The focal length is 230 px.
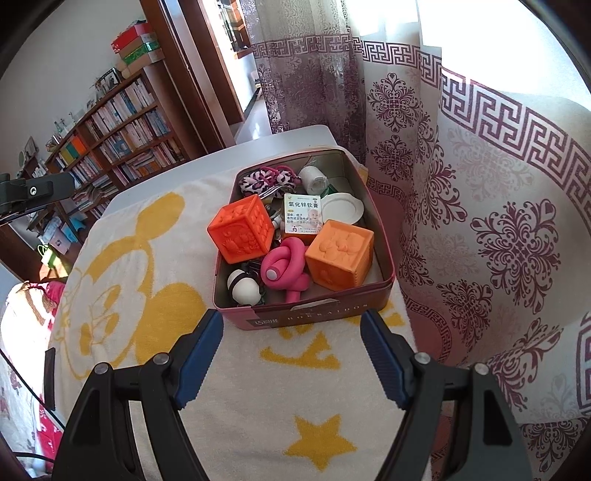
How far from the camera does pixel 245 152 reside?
0.521 metres

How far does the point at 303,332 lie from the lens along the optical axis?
0.230 metres

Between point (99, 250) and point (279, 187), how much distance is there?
0.513 metres

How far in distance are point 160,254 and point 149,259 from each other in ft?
0.093

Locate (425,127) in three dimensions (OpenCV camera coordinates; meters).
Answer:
(0.207, -0.192, 0.265)

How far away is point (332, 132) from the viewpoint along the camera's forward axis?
543 mm

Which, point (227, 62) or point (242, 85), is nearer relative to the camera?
point (227, 62)

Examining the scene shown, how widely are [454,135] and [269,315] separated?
0.248 metres

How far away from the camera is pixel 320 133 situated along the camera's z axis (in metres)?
0.499

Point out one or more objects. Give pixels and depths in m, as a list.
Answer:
- white lid [344, 207]: 0.289 m
- small medicine box [304, 213]: 0.254 m
- black-and-white ball [242, 289]: 0.227 m
- red tin [314, 313]: 0.209 m
- pink knotted toy [283, 268]: 0.231 m

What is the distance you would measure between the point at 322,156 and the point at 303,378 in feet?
1.023

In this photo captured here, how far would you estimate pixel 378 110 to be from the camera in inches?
15.95

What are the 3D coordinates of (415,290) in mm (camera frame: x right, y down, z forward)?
(230, 70, 370)

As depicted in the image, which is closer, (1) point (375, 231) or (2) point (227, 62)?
(1) point (375, 231)

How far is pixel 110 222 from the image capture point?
0.507 meters

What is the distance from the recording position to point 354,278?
7.98 inches

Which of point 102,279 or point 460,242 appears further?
point 102,279

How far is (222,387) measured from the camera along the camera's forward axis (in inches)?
8.15
